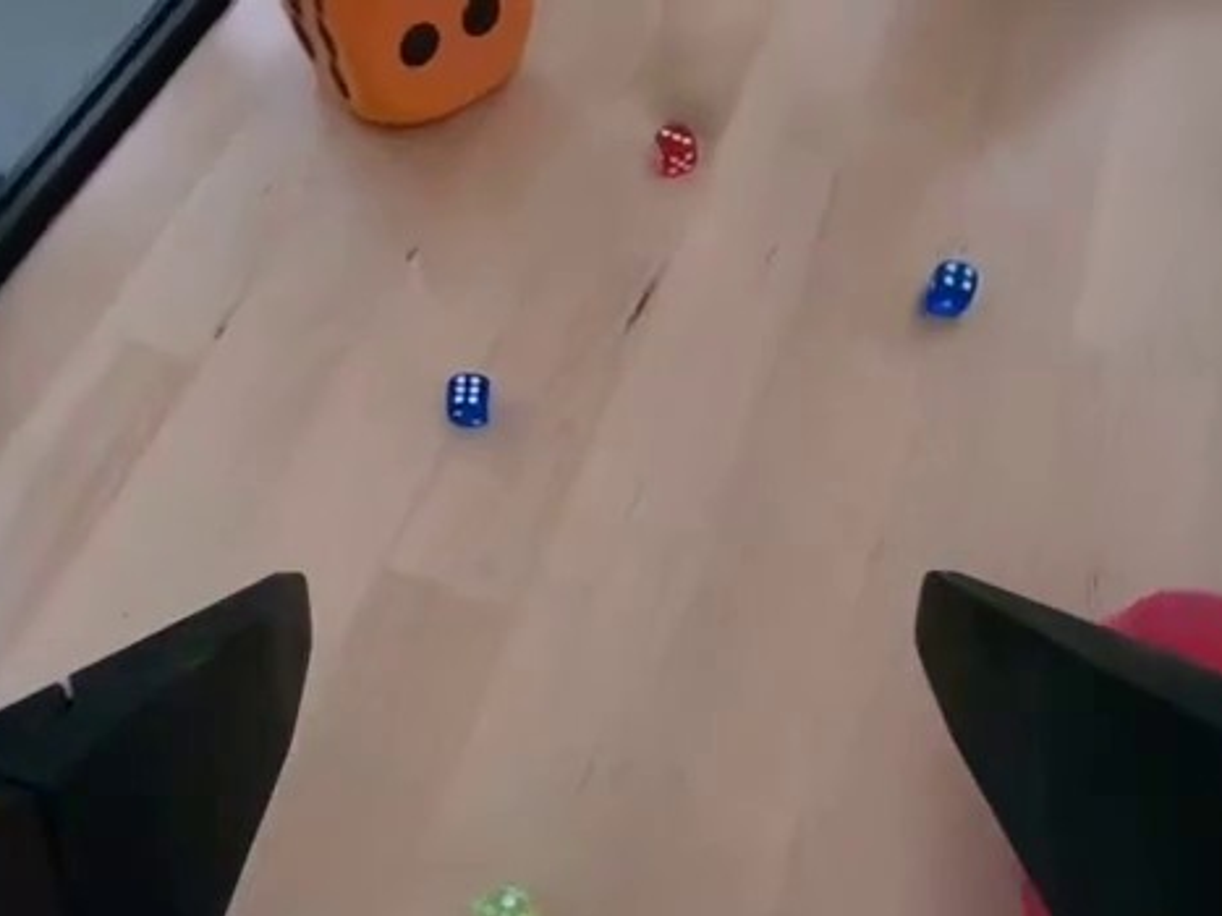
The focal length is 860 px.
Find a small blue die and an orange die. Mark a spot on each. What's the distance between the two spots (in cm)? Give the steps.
Small blue die: at (472, 388), depth ≈ 28.0 cm
Orange die: at (412, 56), depth ≈ 31.7 cm
Offset in the image plane ≈ 13.0 cm
Depth offset = 31.7 - 28.0 = 3.7 cm
Straight-line distance = √(offset in the image plane² + depth offset²) = √(13.0² + 3.7²) = 13.5 cm
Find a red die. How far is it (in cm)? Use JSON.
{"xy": [673, 140], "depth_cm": 32.8}
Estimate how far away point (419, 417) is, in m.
0.291
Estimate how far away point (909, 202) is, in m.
0.327
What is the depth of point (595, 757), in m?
0.241
